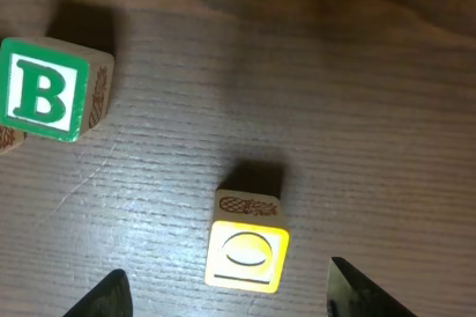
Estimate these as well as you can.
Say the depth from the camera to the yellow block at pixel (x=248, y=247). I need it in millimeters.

143

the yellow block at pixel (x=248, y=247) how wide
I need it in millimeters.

30

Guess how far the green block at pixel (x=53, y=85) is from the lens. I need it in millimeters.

126

